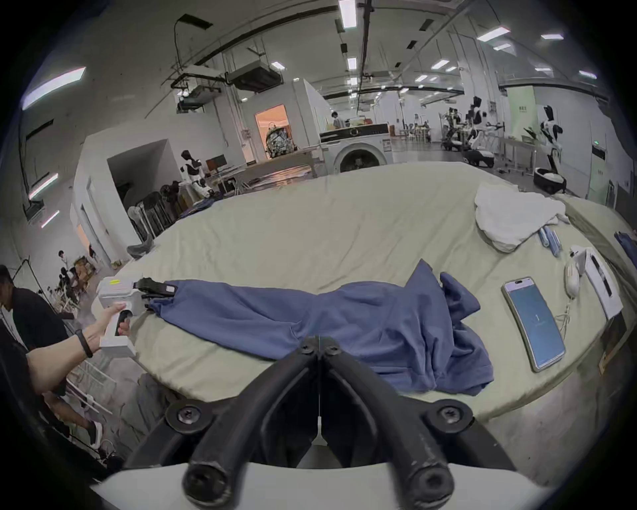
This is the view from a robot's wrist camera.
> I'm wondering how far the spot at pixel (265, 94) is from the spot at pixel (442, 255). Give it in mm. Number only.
7321
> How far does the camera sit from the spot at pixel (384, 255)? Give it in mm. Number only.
342
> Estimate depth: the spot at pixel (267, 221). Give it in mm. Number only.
625
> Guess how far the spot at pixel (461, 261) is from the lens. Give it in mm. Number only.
270
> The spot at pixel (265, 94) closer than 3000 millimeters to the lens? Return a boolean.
false
